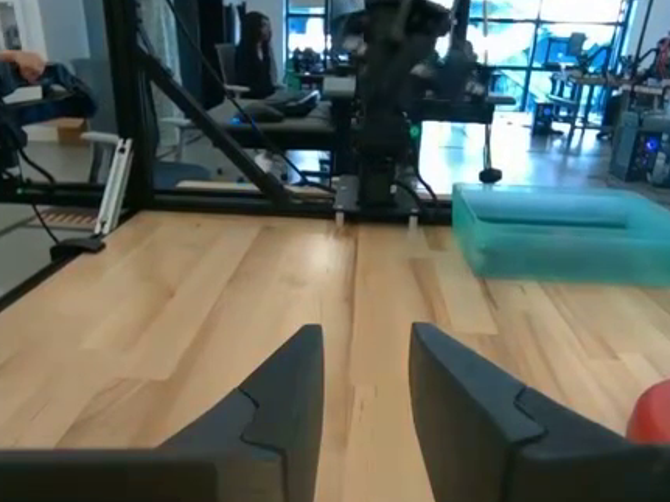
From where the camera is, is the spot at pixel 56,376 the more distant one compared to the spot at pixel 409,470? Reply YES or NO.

YES

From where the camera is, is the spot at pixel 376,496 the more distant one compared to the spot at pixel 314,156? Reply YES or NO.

NO

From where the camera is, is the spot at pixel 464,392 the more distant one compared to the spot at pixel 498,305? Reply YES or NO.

NO

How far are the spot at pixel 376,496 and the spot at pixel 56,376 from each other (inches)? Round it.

10 inches

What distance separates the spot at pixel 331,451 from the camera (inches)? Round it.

13 inches

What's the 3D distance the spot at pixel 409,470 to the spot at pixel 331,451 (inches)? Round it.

2 inches

